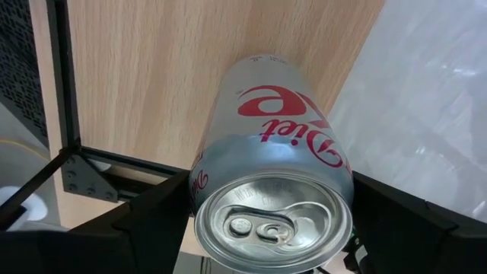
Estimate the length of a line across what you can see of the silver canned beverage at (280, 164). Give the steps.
Real span ~ 5.5 cm
Edge pixels: (194, 164), (348, 164)
Apparent span = 348 - 194 = 154 px
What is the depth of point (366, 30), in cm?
16.1
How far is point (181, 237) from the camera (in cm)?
9.2
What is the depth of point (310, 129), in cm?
8.7
